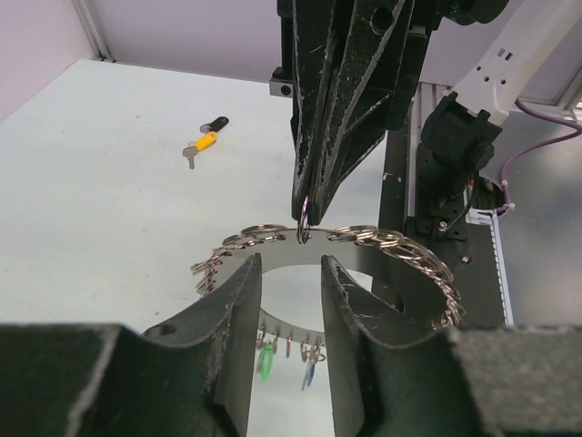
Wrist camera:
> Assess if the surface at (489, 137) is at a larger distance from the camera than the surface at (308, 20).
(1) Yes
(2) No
1
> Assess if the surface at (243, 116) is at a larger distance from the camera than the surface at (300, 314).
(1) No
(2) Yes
2
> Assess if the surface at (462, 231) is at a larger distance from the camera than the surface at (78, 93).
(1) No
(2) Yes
1
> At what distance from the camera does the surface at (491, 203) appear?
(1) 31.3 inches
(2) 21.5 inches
2
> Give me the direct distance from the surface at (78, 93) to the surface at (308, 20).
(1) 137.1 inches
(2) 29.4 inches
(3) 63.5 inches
2
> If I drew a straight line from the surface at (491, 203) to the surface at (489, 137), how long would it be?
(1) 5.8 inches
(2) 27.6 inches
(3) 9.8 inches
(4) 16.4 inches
1
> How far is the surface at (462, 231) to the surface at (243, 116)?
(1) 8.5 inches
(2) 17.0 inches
2
